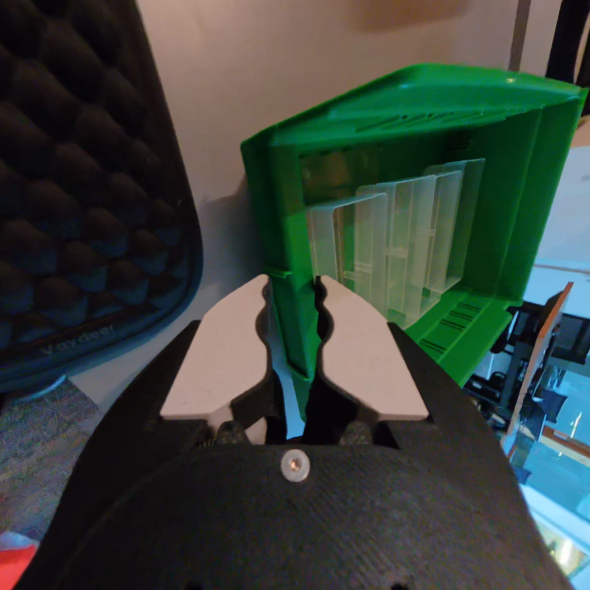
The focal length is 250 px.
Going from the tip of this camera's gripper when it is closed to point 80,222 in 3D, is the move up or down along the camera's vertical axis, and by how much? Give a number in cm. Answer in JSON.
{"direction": "up", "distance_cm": 2.0}

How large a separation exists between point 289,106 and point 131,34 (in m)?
0.089

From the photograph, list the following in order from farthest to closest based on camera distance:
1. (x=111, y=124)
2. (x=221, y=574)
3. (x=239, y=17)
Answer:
(x=239, y=17)
(x=111, y=124)
(x=221, y=574)

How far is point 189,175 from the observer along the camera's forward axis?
0.132 metres

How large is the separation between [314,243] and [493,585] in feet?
0.458

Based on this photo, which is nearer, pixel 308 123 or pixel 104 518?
pixel 104 518

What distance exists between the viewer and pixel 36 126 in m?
0.082

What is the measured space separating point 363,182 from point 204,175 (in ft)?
0.388

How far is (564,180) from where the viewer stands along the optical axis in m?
3.276

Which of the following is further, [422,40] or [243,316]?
[422,40]

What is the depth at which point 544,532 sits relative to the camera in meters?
4.189

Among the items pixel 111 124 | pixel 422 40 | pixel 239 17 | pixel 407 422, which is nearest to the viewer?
pixel 407 422

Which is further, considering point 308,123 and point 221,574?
point 308,123

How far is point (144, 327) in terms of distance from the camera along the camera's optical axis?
12.1cm

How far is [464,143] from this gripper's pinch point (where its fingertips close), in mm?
247

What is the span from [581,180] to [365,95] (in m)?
4.969

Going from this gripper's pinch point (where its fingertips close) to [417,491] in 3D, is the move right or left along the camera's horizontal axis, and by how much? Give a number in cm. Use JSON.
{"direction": "right", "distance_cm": 2.3}

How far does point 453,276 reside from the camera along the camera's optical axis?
0.305m

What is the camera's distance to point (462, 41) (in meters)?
0.252

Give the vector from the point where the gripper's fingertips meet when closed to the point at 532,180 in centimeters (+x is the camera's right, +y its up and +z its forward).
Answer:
(22.7, 10.1, 9.2)

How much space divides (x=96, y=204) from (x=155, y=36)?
81 mm

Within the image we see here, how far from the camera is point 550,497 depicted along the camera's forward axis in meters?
4.139

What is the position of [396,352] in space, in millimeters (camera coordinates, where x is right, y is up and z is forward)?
(33, -19, 81)

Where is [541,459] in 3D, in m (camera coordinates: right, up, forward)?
(4.028, -2.683, 4.043)

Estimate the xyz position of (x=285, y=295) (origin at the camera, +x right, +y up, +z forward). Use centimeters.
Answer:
(-0.5, 0.0, 14.2)

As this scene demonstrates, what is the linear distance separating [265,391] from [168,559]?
37 mm

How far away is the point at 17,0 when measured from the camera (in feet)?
0.241
